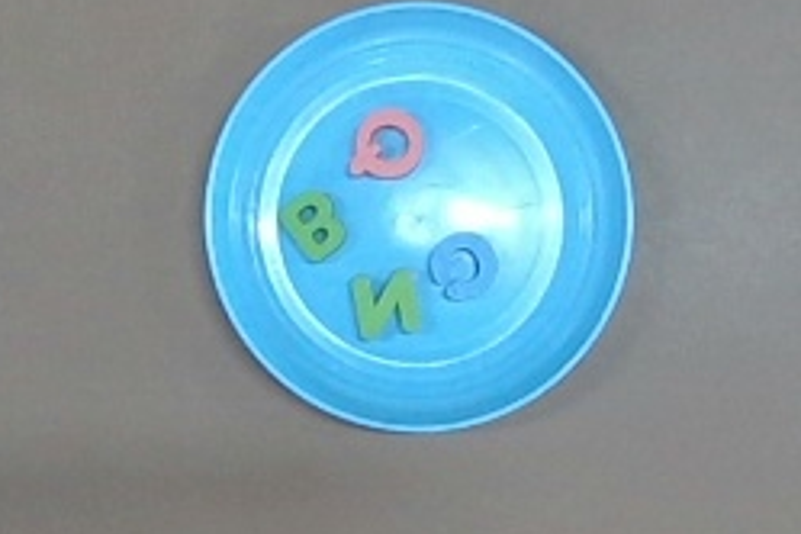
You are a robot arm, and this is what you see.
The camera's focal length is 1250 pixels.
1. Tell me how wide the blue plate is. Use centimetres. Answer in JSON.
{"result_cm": 19.6}
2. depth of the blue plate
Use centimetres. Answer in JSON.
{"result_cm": 59.2}
